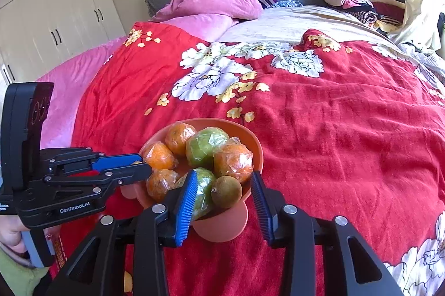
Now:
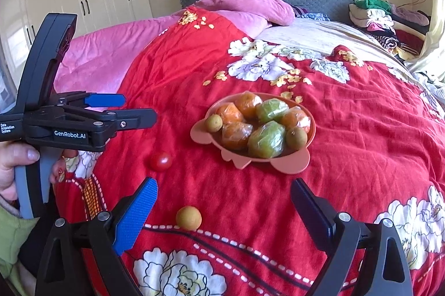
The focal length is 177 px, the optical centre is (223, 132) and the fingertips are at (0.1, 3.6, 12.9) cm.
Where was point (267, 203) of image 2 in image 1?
[193, 275]
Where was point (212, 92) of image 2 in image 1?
[149, 124]
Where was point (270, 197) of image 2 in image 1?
[197, 268]
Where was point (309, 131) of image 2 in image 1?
[249, 174]
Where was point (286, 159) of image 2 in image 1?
[213, 222]
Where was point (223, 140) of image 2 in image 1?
[149, 194]
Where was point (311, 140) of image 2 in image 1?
[250, 188]
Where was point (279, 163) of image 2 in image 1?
[203, 229]
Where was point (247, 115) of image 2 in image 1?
[180, 154]
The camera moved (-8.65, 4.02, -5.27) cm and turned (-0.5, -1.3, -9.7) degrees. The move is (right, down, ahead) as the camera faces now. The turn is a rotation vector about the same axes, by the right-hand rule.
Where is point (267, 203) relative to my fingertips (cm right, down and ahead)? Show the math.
Same point in image 1: (193, 275)
Lens distortion: too large to triangulate
Depth: about 16.3 cm
Right of the camera: about 4.4 cm
Down from the camera: about 7.1 cm
Offset = (right, down, depth) - fingertips = (4.4, 7.1, 16.3) - (0.1, 3.6, 12.9) = (4.3, 3.5, 3.4) cm
Between the fingers? no
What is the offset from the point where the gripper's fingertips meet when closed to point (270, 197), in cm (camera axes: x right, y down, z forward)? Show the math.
Same point in image 1: (197, 268)
Lens distortion: too large to triangulate
Depth: about 16.6 cm
Right of the camera: about 4.8 cm
Down from the camera: about 6.6 cm
Offset = (right, down, depth) - fingertips = (4.8, 6.6, 16.6) - (0.1, 3.6, 12.9) = (4.7, 3.0, 3.7) cm
Between the fingers? no
